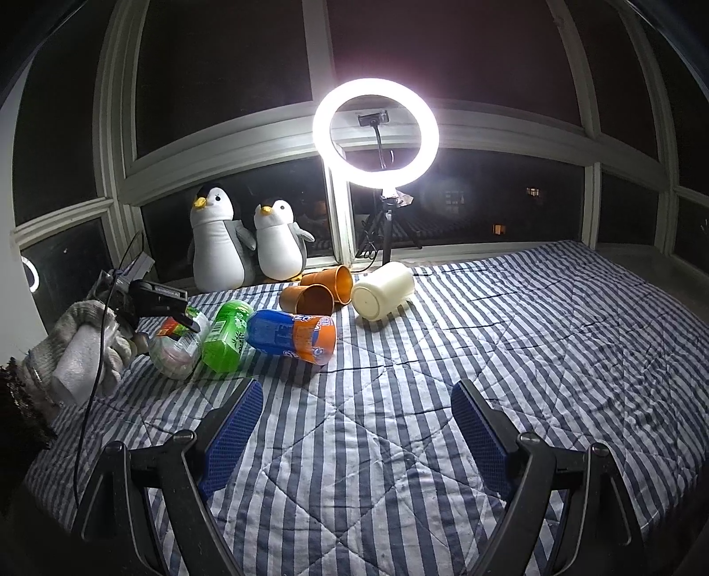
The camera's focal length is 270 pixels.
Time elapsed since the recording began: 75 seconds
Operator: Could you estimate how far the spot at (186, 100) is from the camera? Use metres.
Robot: 0.520 meters
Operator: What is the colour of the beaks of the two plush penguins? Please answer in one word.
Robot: Yellow
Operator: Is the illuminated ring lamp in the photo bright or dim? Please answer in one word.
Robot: Bright
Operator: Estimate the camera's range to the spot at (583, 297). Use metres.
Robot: 0.417 meters
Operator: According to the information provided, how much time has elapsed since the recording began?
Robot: 75 seconds
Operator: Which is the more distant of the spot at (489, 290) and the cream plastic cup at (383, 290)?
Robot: the spot at (489, 290)
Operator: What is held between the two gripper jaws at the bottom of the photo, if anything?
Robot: Nothing
